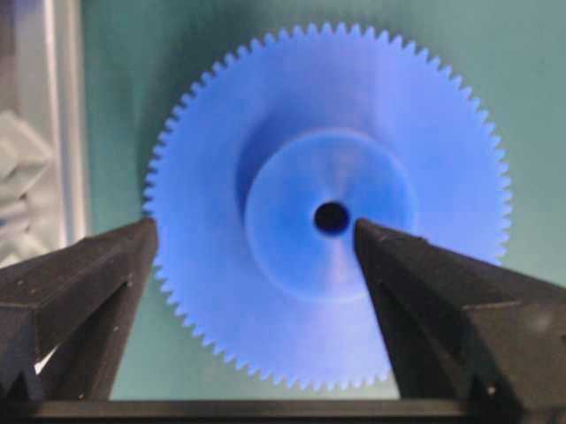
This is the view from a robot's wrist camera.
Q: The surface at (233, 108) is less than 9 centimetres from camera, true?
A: No
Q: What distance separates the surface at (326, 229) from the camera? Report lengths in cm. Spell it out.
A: Nineteen centimetres
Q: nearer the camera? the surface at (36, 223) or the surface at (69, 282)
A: The surface at (69, 282)
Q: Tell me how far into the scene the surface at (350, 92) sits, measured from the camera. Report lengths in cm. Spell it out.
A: Nineteen centimetres
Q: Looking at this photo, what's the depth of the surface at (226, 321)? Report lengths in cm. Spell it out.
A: Twenty centimetres
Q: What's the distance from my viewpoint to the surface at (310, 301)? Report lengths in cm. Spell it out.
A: Twenty centimetres
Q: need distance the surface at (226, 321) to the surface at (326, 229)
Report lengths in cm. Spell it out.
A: Five centimetres
